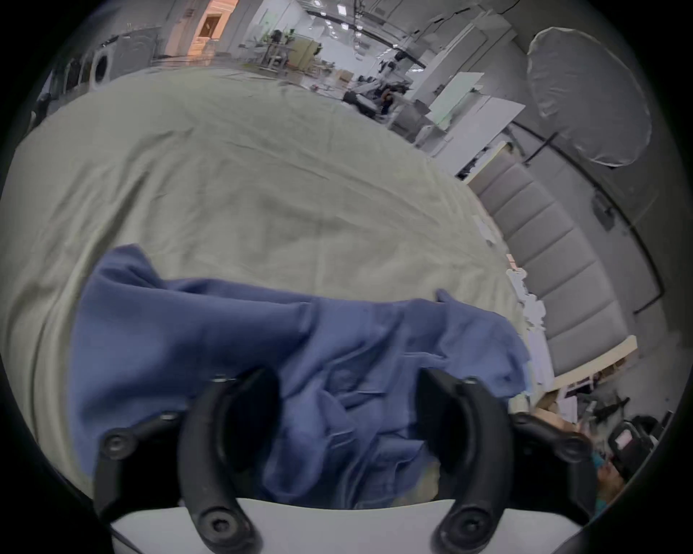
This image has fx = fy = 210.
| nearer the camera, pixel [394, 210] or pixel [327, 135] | pixel [394, 210] |
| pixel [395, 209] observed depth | 298 millimeters |
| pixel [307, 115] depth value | 363 millimeters |
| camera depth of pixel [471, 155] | 2034 millimeters |
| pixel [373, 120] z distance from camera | 697 millimeters |
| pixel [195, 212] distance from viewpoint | 128 millimeters |
